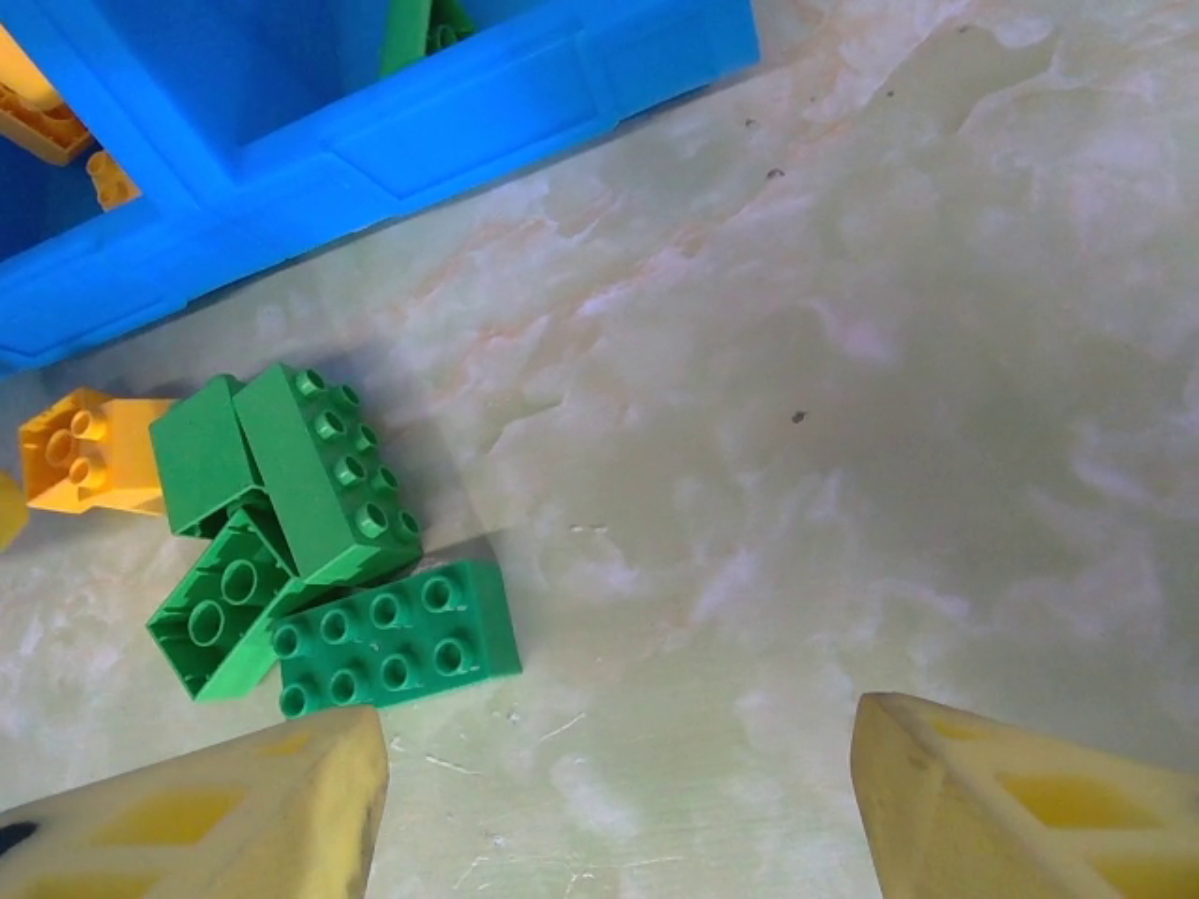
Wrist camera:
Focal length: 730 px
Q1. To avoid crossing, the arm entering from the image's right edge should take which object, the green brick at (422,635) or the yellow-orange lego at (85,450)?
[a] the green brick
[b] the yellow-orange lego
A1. [a]

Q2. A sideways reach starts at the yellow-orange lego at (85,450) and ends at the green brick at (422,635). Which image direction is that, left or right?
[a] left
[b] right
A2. [b]

